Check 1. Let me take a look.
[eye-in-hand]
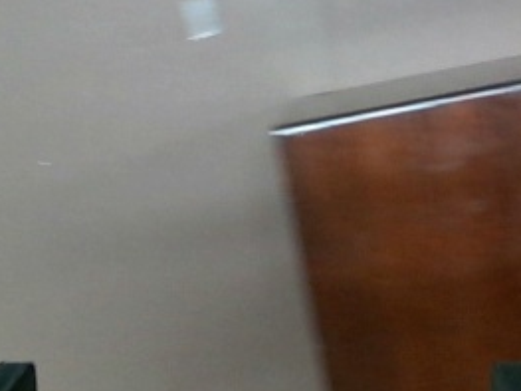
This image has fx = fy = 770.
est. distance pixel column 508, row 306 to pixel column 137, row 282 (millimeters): 321
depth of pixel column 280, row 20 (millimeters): 574
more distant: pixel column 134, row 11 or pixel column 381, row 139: pixel column 134, row 11
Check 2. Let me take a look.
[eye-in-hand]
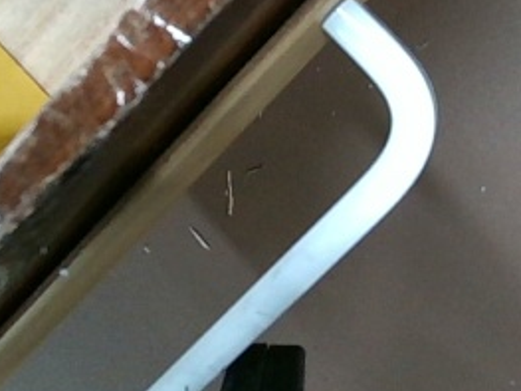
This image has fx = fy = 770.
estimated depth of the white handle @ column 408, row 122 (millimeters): 117
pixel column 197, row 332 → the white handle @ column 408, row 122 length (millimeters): 217
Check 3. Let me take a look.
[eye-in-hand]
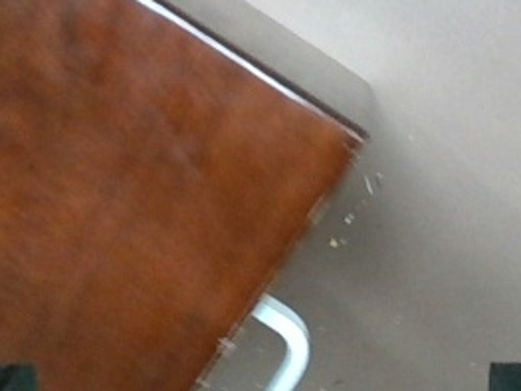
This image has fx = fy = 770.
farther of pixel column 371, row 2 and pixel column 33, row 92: pixel column 371, row 2
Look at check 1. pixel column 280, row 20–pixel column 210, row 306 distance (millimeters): 229
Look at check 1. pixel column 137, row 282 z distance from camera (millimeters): 622
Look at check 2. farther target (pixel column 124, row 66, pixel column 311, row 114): pixel column 311, row 114
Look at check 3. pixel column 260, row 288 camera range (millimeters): 275
